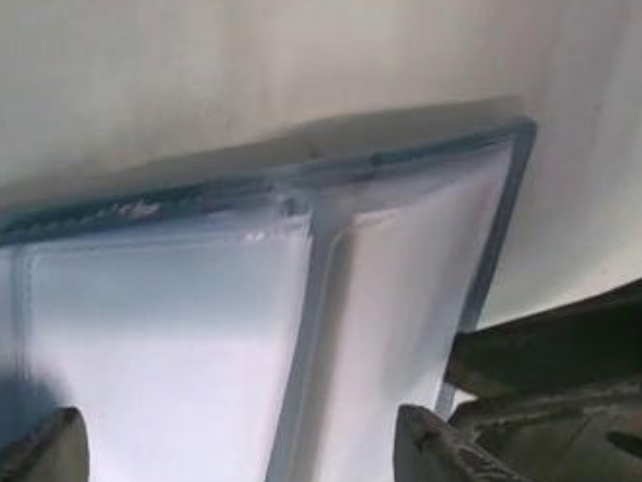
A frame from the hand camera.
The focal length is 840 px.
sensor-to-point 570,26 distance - 218 millimeters.
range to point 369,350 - 196 millimeters.
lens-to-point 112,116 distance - 134 millimeters.
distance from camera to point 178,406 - 158 millimeters.
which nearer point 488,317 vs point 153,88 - Point 153,88.
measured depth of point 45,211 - 131 millimeters.
